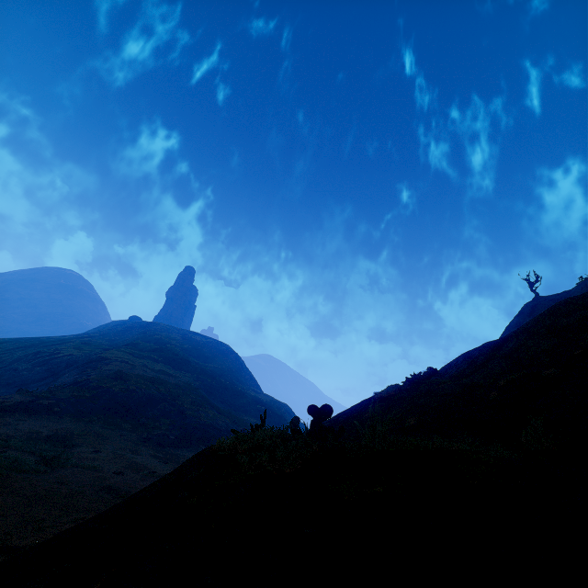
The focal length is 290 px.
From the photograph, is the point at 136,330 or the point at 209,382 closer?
the point at 209,382

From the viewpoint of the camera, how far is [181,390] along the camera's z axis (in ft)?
130

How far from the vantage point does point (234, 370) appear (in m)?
69.8

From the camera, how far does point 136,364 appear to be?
45188 millimetres

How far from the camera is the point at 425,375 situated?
28.8 ft

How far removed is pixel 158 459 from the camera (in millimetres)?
19531

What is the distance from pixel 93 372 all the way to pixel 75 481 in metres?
29.6

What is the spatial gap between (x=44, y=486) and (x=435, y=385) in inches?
492

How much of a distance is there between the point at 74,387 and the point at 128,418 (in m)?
6.80

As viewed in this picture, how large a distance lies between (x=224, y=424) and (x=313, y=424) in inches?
1444

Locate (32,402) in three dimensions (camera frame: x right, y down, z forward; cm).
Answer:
(-2068, 862, 2327)

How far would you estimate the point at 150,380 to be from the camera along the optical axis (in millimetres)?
36375

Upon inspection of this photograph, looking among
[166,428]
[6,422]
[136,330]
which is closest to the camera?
[6,422]

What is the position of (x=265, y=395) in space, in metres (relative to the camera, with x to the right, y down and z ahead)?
(-6.52, 23.61, 68.38)

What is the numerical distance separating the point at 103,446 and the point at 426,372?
21.3 m

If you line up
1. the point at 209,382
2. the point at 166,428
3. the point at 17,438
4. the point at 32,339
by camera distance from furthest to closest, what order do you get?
the point at 32,339 > the point at 209,382 > the point at 166,428 > the point at 17,438

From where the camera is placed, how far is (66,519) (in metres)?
7.03

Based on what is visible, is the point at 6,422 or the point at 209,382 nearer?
the point at 6,422

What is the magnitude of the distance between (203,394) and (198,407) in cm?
1040

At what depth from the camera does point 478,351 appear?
38.8 ft

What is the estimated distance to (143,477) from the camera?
45.0 feet

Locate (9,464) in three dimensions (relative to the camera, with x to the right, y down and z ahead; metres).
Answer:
(-10.28, 6.16, 10.63)

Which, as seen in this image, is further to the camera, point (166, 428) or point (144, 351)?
point (144, 351)
